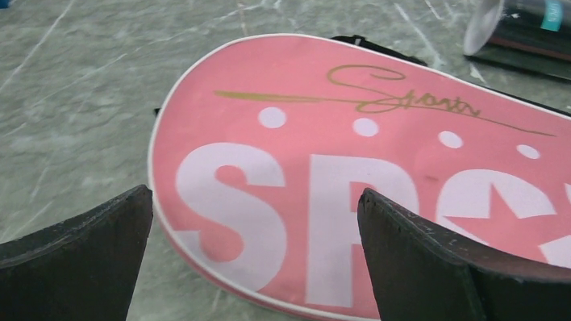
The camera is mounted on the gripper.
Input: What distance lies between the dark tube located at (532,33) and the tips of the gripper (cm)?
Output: 32.0 centimeters.
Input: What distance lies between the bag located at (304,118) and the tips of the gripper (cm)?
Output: 13.0 centimeters.
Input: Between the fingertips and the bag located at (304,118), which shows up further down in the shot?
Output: The fingertips.
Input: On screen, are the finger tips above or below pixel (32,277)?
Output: Above.
